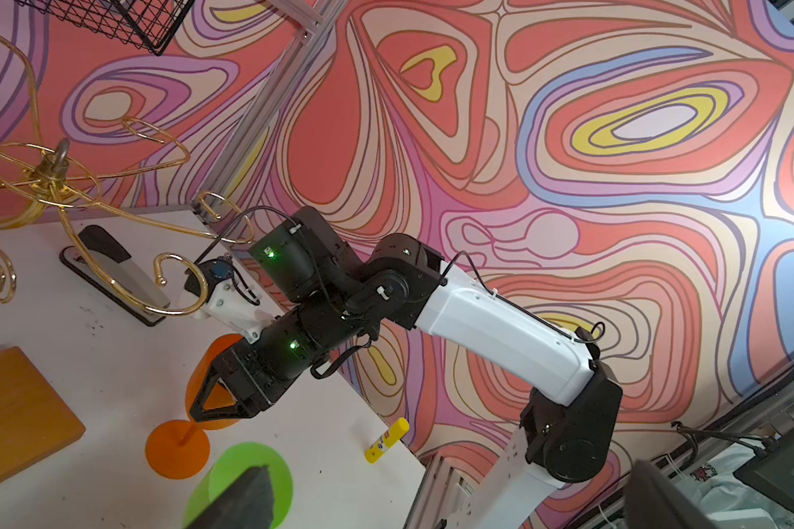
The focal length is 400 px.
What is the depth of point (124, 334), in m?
0.569
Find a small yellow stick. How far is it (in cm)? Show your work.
Pixel: (387, 439)
Edges: (367, 462), (408, 421)
Size in the image = sqrt((408 - 367)^2 + (462 - 421)^2) = 58 px
True size: about 10.5 cm
Depth = focal length * true size / size in the image = 400 * 10.5 / 58 = 72.4 cm
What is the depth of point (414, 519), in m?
0.702
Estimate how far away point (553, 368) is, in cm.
40.9
